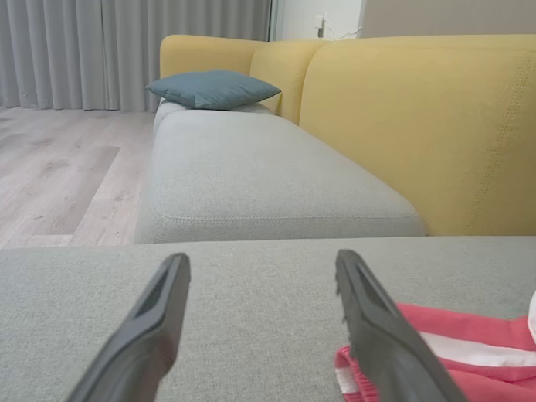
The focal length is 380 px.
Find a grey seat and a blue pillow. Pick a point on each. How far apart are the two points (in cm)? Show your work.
Grey seat: pixel (248, 180), depth ~ 75.3 cm
Blue pillow: pixel (220, 89), depth ~ 167.5 cm
Difference across the image ~ 55.1 cm
Depth difference = 167.5 - 75.3 = 92.2 cm
Straight-line distance = sqrt(difference across the image**2 + depth difference**2) = sqrt(55.1**2 + 92.2**2) = 107.4 cm
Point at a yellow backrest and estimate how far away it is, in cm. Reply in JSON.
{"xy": [478, 118], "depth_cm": 67.5}
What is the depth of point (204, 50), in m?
2.685
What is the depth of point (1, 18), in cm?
301.9
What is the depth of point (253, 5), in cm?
338.7
